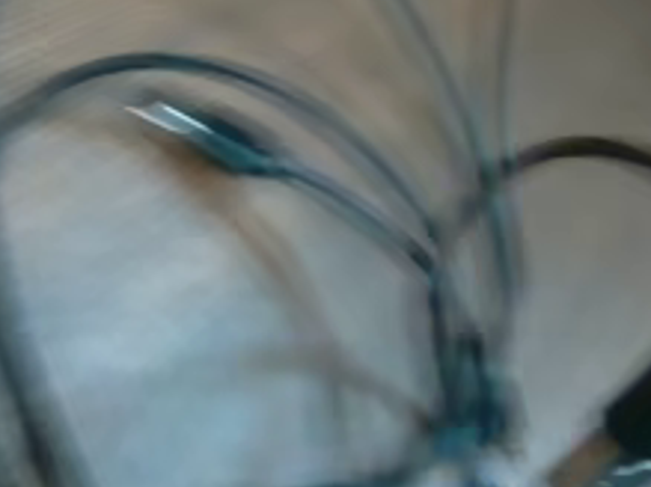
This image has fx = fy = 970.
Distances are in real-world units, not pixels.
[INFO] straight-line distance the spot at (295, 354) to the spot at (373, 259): 4.5 centimeters
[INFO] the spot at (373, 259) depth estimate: 25.4 centimeters
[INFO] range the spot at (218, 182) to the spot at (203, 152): 0.8 centimeters
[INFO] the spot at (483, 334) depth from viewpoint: 27.4 centimeters
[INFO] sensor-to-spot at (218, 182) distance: 22.6 centimeters
